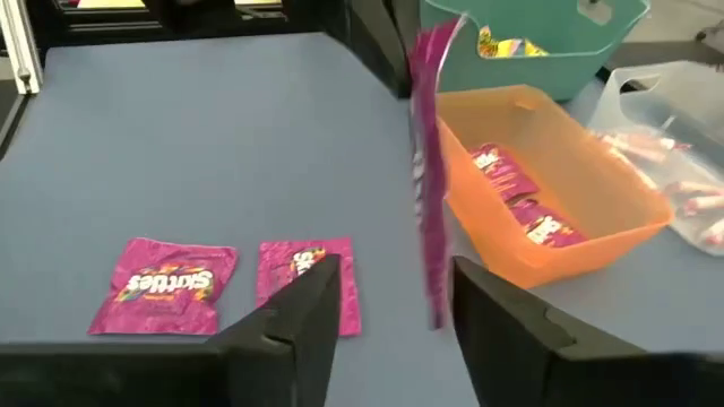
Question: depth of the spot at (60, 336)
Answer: 9.2 inches.

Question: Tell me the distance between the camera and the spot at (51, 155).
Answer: 13.2 inches.

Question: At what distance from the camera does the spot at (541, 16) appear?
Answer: 21.0 inches.

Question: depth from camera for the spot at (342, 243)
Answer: 11.8 inches.

